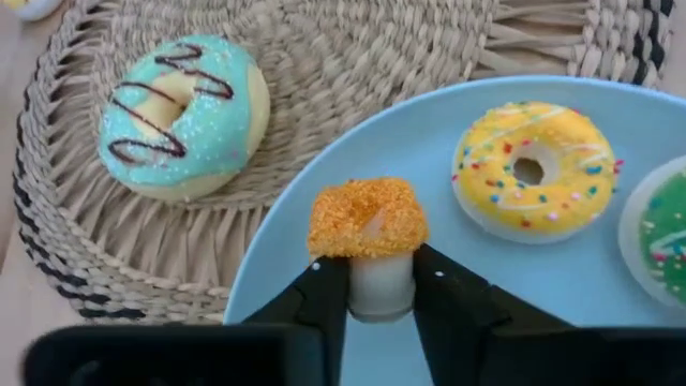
> In a horizontally flipped copy of this photo, is the yellow sprinkled donut near 533,169 to the right or left of the small orange donut near 368,218?
left
> Suppose the picture is spun 180°: on which side of the small orange donut near 368,218 does the yellow sprinkled donut near 533,169 land, right or left?
left
